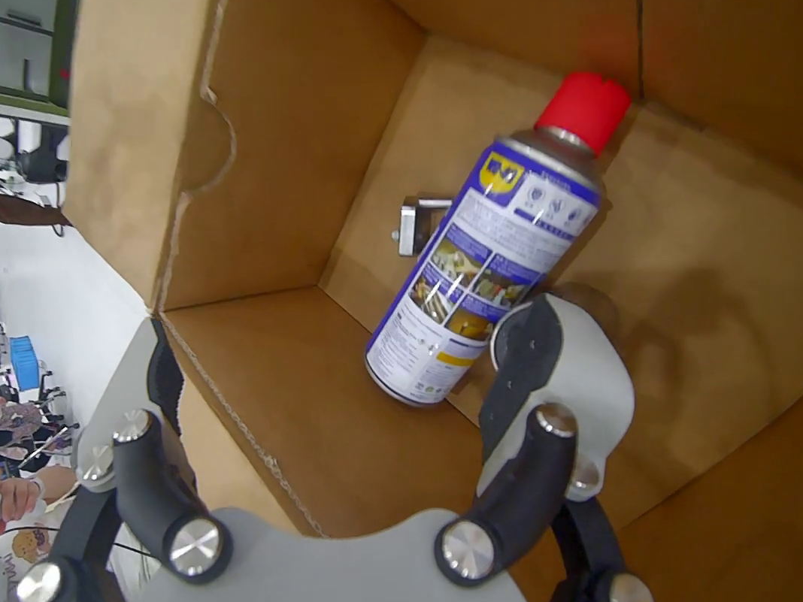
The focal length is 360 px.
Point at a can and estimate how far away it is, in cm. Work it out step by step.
Position in the image: (480, 249)
Opposite edges: (379, 387), (617, 85)
Size in the image = sqrt((617 - 379)^2 + (387 - 85)^2) = 385 px
True size ≈ 20.3 cm
Distance from the camera = focal length * true size / size in the image = 360 * 20.3 / 385 = 19.0 cm
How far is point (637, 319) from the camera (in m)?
0.19
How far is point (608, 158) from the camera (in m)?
0.19
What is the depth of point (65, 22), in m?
1.14
